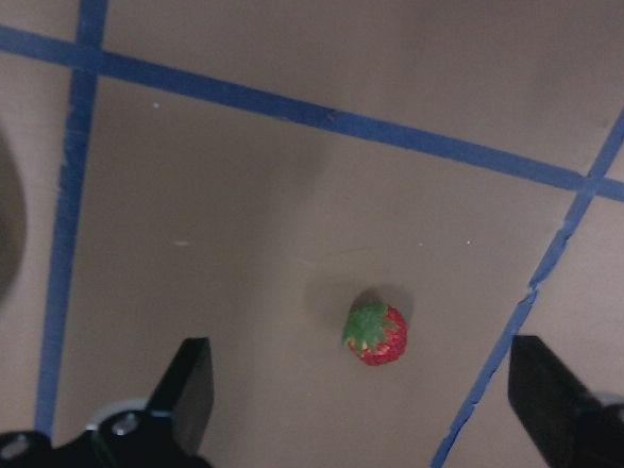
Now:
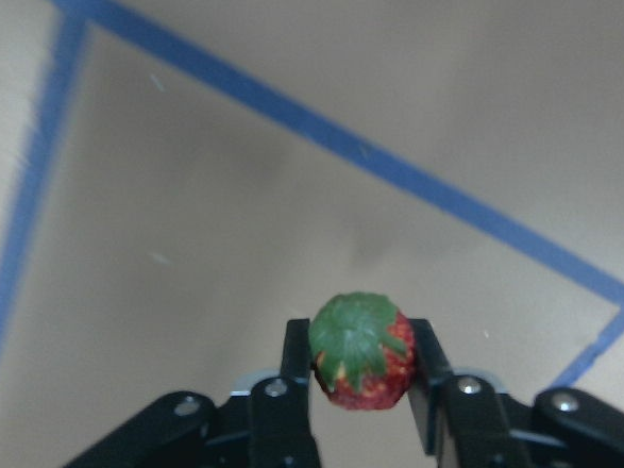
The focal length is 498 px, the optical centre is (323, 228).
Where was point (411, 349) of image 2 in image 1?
on the gripper
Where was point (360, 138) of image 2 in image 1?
[325, 108]
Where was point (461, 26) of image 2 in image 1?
out of view
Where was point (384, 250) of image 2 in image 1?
[368, 193]
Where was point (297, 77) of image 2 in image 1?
[262, 72]
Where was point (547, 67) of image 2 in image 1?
[456, 13]
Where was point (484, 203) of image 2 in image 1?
[437, 135]
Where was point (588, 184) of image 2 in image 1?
[517, 97]
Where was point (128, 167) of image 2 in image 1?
[149, 178]
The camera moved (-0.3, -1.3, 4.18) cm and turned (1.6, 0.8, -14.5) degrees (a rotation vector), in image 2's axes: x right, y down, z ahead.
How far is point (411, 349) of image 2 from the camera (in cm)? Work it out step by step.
Same point in image 1: it moves with the camera, so can't triangulate
Depth by eye ≈ 13.6 cm
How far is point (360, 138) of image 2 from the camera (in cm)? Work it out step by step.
Same point in image 1: (325, 108)
Lens distortion: small
Without the rotation = (325, 108) rotated by (-1.6, -0.8, 14.5) degrees = (346, 126)
Parallax in x = 346 - 360 = -14 px
Pixels from centre = 346 - 323 = 23 px
Depth = (focal length × move right - pixels from centre × move ahead) / parallax = (498 × (-0.3) - 23 × 4.18) / (-14) = (-149.4 - 96.14) / (-14) = -245.54 / (-14) = 17.5 cm
